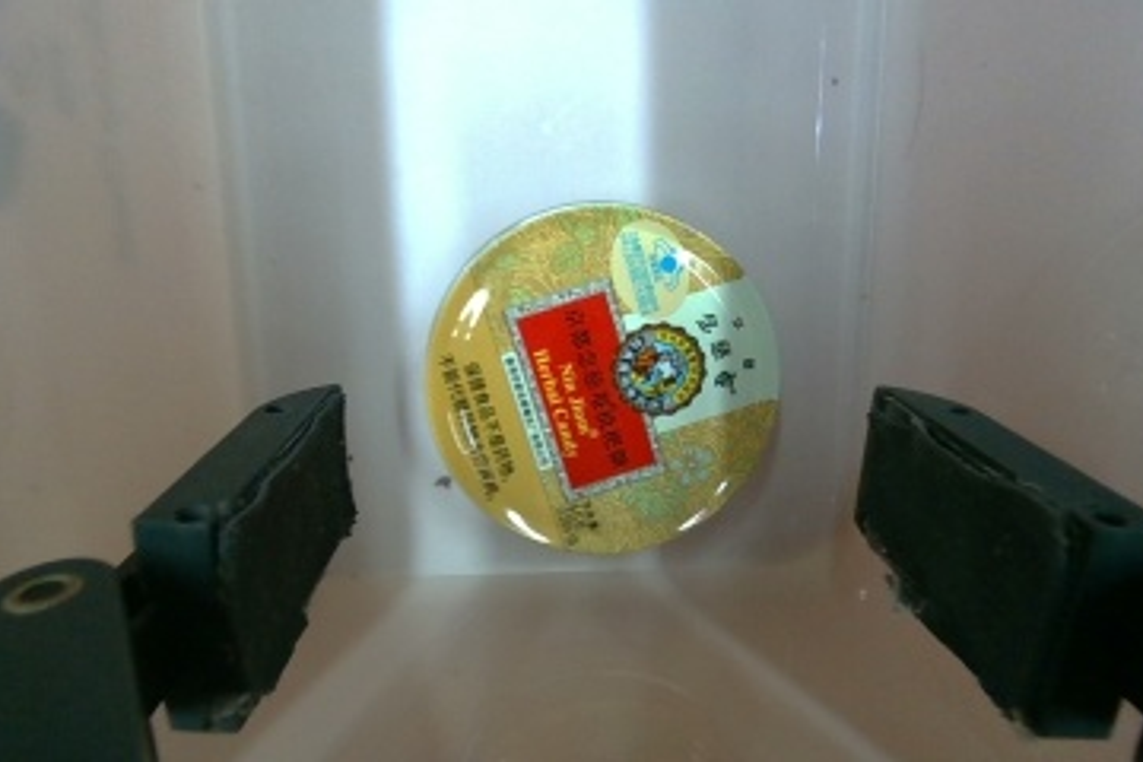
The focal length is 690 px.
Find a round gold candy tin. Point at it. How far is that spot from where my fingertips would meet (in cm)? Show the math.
Where the fingertips would meet: at (596, 420), depth ≈ 11.2 cm
Round gold candy tin: at (601, 376), depth ≈ 13.3 cm
Forward = object depth − fingertip depth = 13.3 − 11.2 = 2.1 cm
Right of the fingertips ≈ 0.3 cm
Down from the fingertips ≈ -0.7 cm
Distance = √(forward² + right² + down²) = √(2.1² + 0.3² + (-0.7)²) = 2.2 cm
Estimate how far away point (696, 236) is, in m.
0.129
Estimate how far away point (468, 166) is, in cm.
14.9
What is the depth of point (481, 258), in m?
0.130
